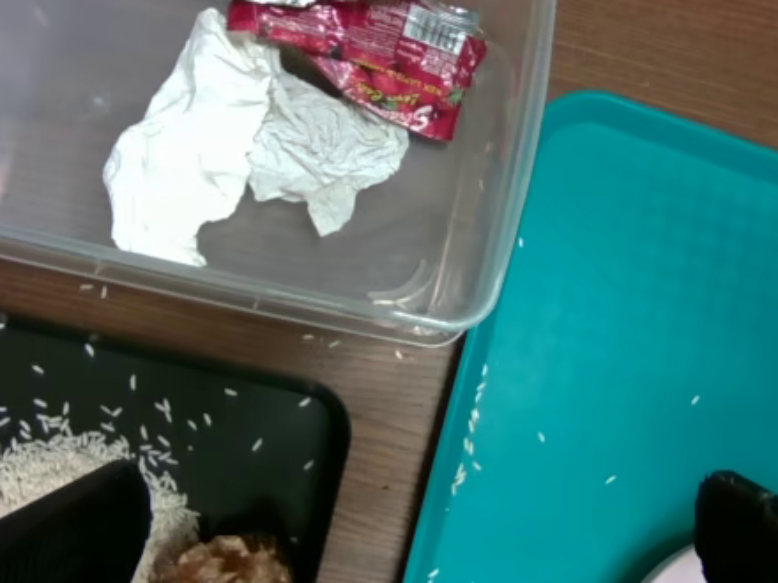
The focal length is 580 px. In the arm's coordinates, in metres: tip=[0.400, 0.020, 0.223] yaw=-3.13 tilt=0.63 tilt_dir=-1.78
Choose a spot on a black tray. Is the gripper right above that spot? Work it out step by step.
Black tray: at (255, 493)
Going straight down, the gripper lands at: (356, 413)
Offset right in the picture ≈ -0.052 m
Offset up in the picture ≈ -0.042 m
Picture right, in the arm's axes = (cos(yaw), sin(yaw)) = (cos(-3.13), sin(-3.13)) = (-1.000, -0.012)
Picture up, in the arm's axes = (-sin(yaw), cos(yaw)) = (0.012, -1.000)
Move = offset right * picture right + offset up * picture up = -0.052 * (-1.000, -0.012) + (-0.042) * (0.012, -1.000) = (0.051, 0.043) m
Target = tip + move = (0.400, 0.020) + (0.051, 0.043) = (0.451, 0.063) m
Distance to move = sqrt(0.051^2 + 0.043^2) = 0.067 m
Lined up (within 0.02 m)? 0.067 >= 0.02, so no
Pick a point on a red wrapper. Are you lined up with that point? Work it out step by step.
Red wrapper: at (396, 48)
Going straight down, the gripper lands at: (356, 413)
Offset right in the picture ≈ 0.015 m
Offset up in the picture ≈ 0.199 m
Picture right, in the arm's axes = (cos(yaw), sin(yaw)) = (cos(-3.13), sin(-3.13)) = (-1.000, -0.012)
Picture up, in the arm's axes = (-sin(yaw), cos(yaw)) = (0.012, -1.000)
Move = offset right * picture right + offset up * picture up = 0.015 * (-1.000, -0.012) + 0.199 * (0.012, -1.000) = (-0.013, -0.199) m
Target = tip + move = (0.400, 0.020) + (-0.013, -0.199) = (0.387, -0.179) m
Distance to move = sqrt((-0.013)^2 + (-0.199)^2) = 0.199 m
Lined up (within 0.02 m)? 0.199 >= 0.02, so no
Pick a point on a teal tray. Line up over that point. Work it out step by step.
Teal tray: at (718, 331)
Going straight down, the gripper lands at: (356, 413)
Offset right in the picture ≈ 0.221 m
Offset up in the picture ≈ 0.049 m
Picture right, in the arm's axes = (cos(yaw), sin(yaw)) = (cos(-3.13), sin(-3.13)) = (-1.000, -0.012)
Picture up, in the arm's axes = (-sin(yaw), cos(yaw)) = (0.012, -1.000)
Move = offset right * picture right + offset up * picture up = 0.221 * (-1.000, -0.012) + 0.049 * (0.012, -1.000) = (-0.220, -0.052) m
Target = tip + move = (0.400, 0.020) + (-0.220, -0.052) = (0.180, -0.032) m
Distance to move = sqrt((-0.220)^2 + (-0.052)^2) = 0.226 m
Already lined up (within 0.02 m)? 0.226 >= 0.02, so no
